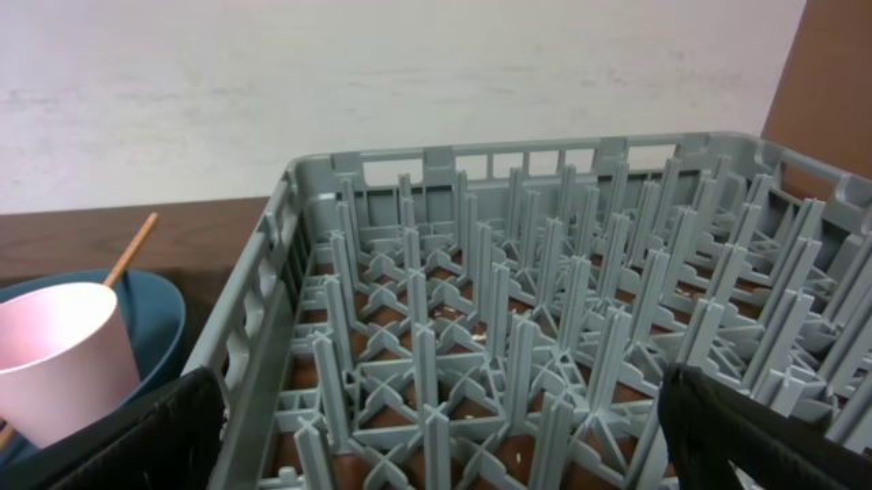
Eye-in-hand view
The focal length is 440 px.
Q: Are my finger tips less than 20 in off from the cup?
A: Yes
